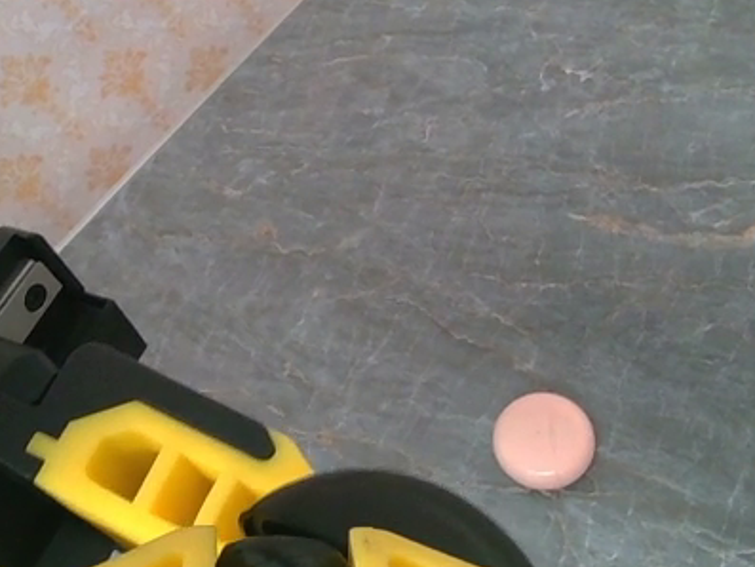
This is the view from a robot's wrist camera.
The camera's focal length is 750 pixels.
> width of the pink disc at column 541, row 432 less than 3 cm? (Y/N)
N
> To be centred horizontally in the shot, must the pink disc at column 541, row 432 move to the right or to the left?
left
